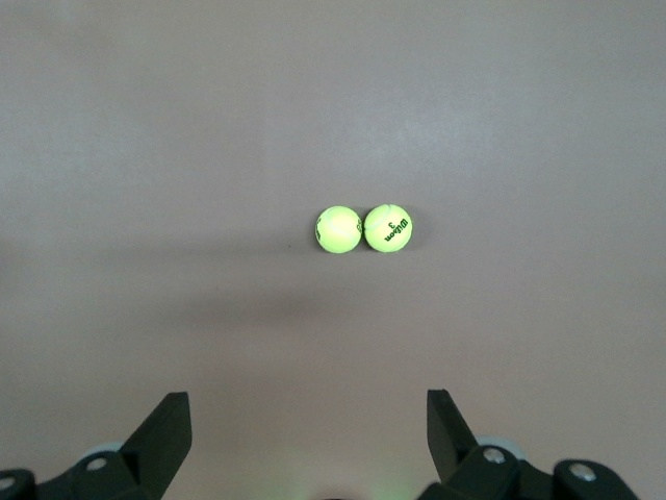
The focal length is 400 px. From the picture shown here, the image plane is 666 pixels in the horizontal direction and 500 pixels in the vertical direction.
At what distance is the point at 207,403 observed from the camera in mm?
680

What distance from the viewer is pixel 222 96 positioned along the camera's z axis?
59.0cm

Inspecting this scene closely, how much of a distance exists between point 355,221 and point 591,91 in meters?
0.387

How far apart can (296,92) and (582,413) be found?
685 mm

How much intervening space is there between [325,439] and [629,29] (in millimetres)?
769

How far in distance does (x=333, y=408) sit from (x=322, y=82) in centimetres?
51.6

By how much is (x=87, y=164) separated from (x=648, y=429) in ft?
3.265

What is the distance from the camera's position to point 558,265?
61.7 centimetres

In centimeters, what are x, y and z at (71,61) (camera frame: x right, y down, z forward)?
(-38.9, -27.9, 58.7)

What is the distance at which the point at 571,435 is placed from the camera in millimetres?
666

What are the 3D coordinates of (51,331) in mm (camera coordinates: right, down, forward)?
(-474, 134, 665)

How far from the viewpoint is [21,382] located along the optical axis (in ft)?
2.243

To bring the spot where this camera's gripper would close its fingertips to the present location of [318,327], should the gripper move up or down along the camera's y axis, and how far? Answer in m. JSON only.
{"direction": "down", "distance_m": 0.062}

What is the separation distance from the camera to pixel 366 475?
27.30 inches

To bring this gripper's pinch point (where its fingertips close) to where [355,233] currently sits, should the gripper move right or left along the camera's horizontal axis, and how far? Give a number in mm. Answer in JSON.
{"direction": "right", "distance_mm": 39}

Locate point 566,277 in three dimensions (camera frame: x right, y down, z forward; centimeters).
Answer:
(35.8, 4.0, 61.9)

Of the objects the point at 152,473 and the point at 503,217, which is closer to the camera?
the point at 152,473

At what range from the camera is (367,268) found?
62.9 centimetres

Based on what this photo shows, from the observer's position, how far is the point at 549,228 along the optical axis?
0.607 m

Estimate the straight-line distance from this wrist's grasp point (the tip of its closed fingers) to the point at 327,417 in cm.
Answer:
55.7

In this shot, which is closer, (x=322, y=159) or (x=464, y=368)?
(x=322, y=159)

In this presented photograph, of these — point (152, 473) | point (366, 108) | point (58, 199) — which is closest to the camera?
point (152, 473)

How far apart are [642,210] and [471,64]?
337 millimetres

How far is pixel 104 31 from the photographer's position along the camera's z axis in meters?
0.579

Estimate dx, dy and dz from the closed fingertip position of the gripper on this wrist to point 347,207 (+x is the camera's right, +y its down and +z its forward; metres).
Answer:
(0.029, -0.126, 0.449)

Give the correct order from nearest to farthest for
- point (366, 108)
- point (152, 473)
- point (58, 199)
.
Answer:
point (152, 473)
point (366, 108)
point (58, 199)
